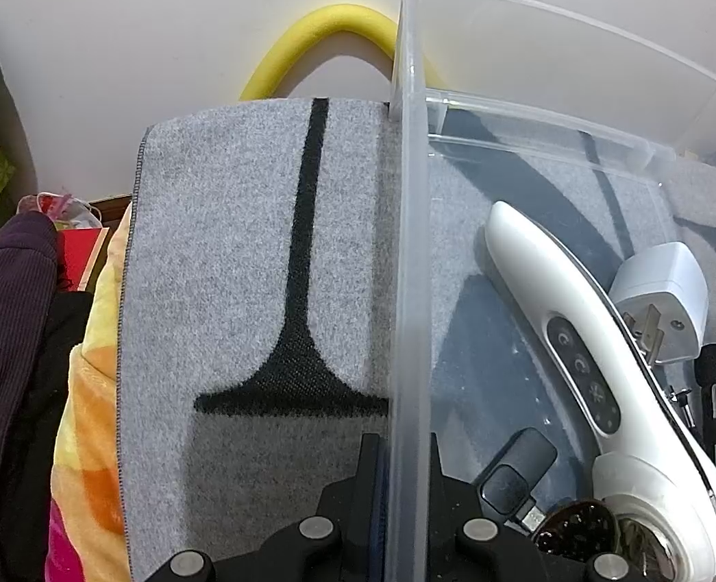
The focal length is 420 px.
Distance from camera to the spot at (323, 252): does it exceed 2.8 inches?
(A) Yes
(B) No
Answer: (A) Yes
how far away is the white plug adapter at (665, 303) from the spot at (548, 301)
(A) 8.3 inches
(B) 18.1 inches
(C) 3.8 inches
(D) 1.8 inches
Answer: (D) 1.8 inches
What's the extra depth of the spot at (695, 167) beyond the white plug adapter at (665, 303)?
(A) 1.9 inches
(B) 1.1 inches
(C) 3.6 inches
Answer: (C) 3.6 inches
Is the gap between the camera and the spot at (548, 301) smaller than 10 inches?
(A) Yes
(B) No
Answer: (A) Yes
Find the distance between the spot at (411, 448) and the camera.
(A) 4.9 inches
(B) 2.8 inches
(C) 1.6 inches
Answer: (B) 2.8 inches
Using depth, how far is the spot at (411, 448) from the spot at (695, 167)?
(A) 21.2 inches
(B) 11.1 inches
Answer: (B) 11.1 inches
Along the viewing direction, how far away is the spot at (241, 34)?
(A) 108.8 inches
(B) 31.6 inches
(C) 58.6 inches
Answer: (B) 31.6 inches
